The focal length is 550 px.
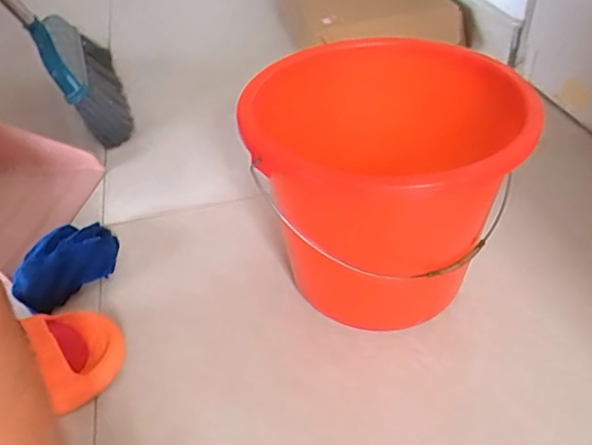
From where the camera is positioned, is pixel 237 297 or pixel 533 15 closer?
pixel 237 297

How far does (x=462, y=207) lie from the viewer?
41.1 cm

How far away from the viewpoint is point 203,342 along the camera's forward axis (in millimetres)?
562

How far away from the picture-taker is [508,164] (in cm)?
39.4

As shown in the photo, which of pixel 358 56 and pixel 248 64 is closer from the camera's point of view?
pixel 358 56

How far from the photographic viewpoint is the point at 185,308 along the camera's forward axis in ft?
1.953

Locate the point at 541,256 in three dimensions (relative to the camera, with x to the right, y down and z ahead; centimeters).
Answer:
(27.5, 3.9, 61.8)

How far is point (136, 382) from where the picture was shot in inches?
20.45

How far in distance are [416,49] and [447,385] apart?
1.058 ft

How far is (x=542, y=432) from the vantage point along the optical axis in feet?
1.540

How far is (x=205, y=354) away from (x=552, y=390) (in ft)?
1.072

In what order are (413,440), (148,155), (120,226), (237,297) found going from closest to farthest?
(413,440) < (237,297) < (120,226) < (148,155)

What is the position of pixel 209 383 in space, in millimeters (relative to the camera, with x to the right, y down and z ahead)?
(-82, 153, 523)

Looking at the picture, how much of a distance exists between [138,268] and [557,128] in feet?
2.038

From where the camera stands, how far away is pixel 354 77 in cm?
57.4

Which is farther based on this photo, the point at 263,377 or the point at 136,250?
the point at 136,250

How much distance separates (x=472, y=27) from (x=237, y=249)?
0.592m

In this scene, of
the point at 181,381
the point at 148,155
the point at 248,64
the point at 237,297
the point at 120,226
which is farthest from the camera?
the point at 248,64

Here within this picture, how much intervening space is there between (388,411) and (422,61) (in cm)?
33.3

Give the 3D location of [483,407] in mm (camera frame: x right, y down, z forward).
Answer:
(164, 162, 485)

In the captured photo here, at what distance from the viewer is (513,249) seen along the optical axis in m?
0.620

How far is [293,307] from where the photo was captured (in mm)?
586

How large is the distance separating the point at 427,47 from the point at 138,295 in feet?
1.309
